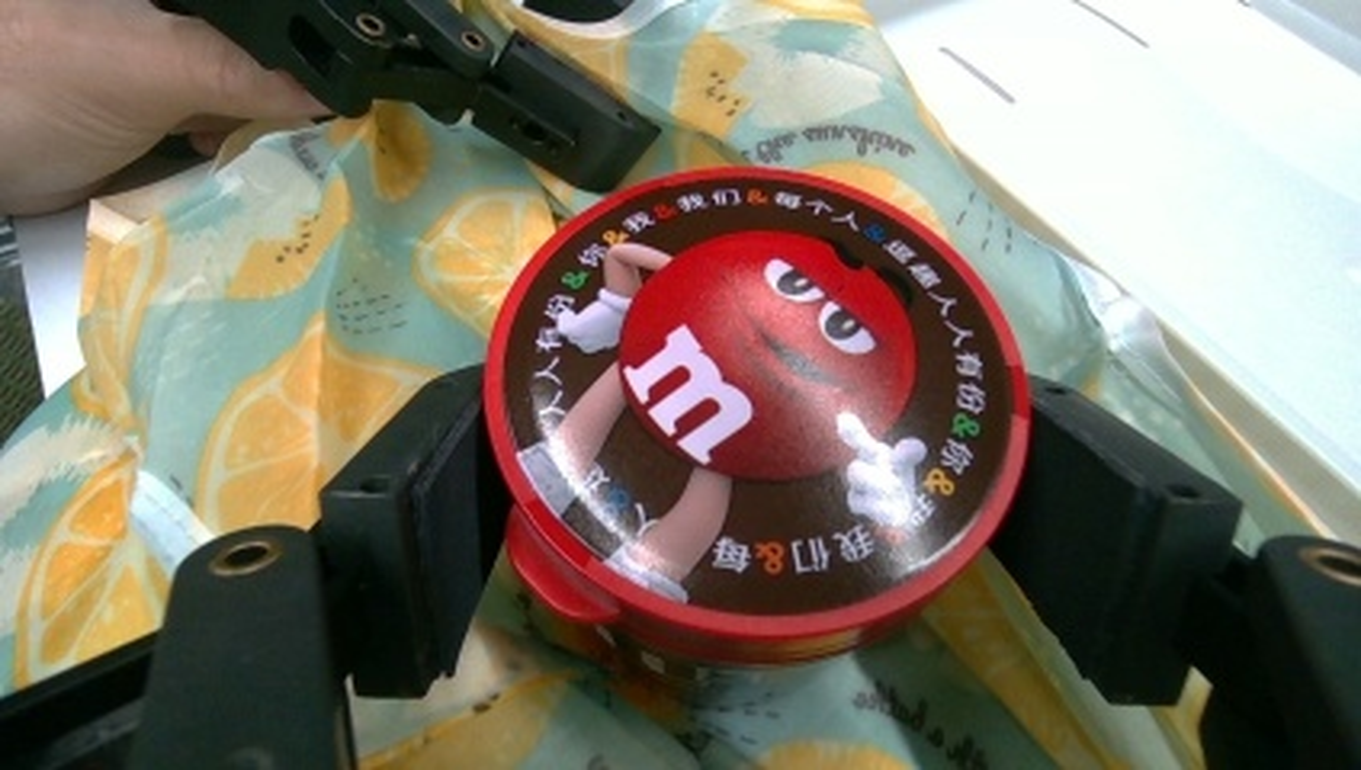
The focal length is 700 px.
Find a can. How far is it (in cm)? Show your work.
Position in the image: (755, 399)
Edges: (497, 453), (1024, 378)
Apparent size = √((1024 - 497)² + (453 - 378)²) = 532 px
Real size ≈ 5.4 cm
Depth = focal length × real size / apparent size = 700 × 5.4 / 532 = 7.1 cm
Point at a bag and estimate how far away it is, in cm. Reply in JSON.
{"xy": [322, 399], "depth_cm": 11.5}
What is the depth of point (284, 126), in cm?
16.5
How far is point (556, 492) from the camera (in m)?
0.065
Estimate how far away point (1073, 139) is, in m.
0.213
